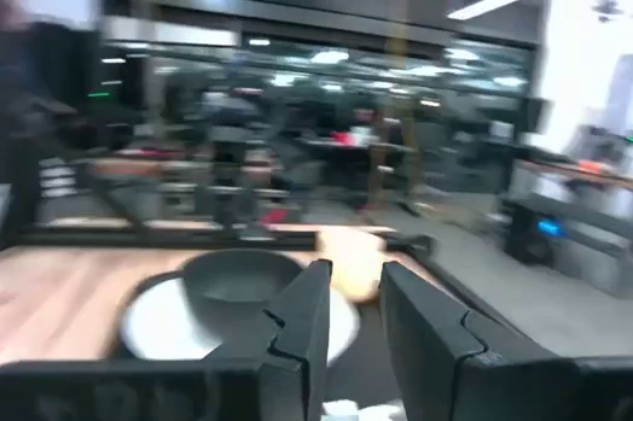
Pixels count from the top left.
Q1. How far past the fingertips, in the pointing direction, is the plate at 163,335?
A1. Around 0.258 m

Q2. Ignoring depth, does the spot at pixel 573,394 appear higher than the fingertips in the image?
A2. No

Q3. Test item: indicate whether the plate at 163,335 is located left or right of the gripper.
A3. Left

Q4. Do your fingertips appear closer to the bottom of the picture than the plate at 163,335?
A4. No

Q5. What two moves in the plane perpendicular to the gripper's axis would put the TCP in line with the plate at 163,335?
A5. Left: 0.190 m, down: 0.215 m

